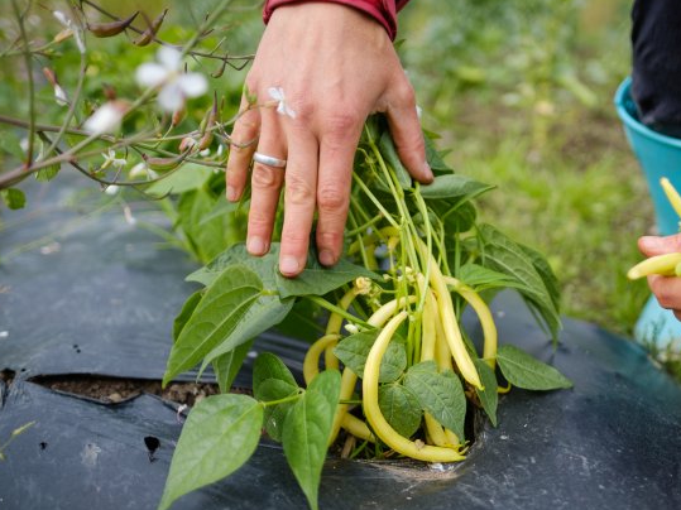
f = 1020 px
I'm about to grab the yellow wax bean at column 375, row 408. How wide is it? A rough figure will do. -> About 10 mm across.
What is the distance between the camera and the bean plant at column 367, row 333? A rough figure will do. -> I'd say 717 mm.
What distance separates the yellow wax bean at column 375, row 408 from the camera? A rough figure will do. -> Somewhere near 715 mm.
